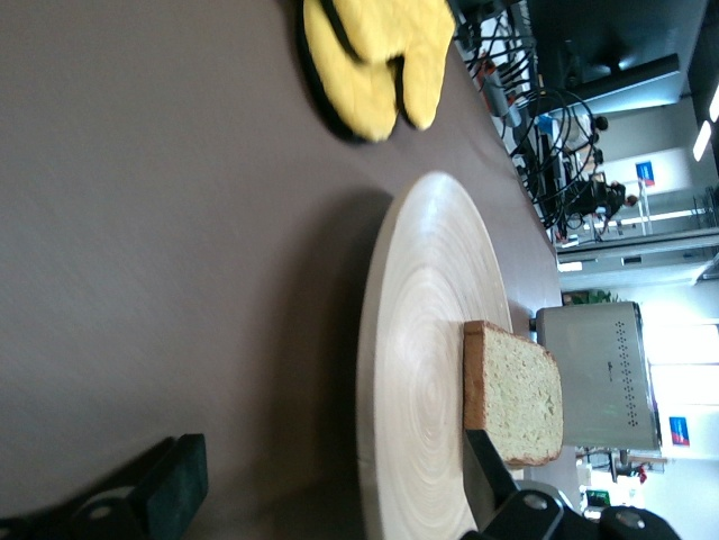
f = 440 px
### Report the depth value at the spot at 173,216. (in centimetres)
Its depth is about 15 centimetres.

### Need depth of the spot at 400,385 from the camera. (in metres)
Roughly 0.26 metres.

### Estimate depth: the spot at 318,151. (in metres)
0.24 metres or so.

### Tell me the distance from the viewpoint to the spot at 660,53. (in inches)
The depth is 37 inches.

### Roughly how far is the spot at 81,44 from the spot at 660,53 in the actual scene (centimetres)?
Close to 118 centimetres.

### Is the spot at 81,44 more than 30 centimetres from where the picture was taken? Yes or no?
No.

